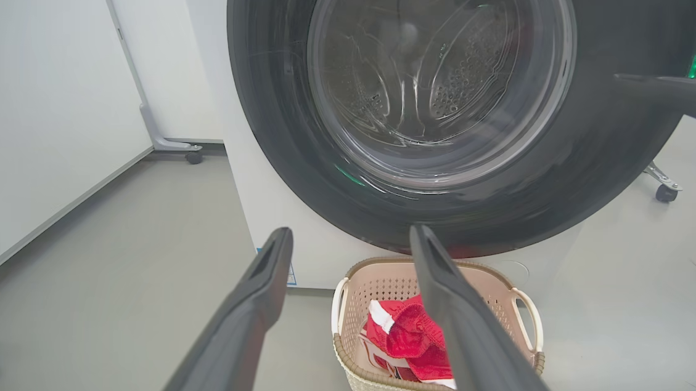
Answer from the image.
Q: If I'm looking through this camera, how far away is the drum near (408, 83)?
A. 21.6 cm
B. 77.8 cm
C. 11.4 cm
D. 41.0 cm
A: D
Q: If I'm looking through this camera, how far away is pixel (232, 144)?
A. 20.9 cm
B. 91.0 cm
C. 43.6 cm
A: C
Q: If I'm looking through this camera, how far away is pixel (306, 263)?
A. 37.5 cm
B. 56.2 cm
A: B
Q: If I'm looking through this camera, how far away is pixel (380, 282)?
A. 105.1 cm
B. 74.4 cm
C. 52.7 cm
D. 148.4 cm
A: C
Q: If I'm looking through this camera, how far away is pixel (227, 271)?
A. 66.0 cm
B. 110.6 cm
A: A
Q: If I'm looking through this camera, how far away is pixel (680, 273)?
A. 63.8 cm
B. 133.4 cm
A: A
